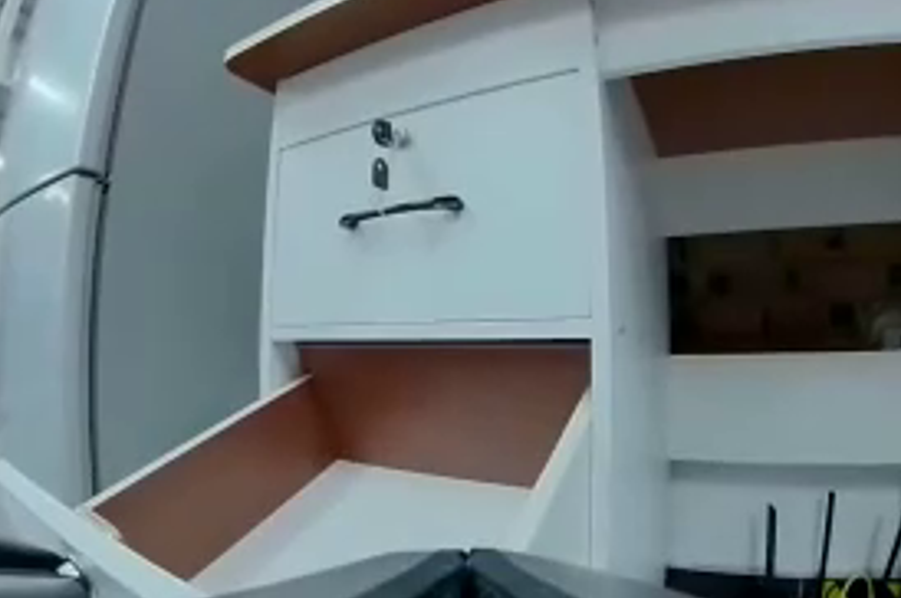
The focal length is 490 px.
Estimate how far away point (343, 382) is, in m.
0.458
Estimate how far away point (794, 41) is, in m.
0.273
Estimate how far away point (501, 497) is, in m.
0.398
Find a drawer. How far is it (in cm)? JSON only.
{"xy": [508, 156], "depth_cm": 34.8}
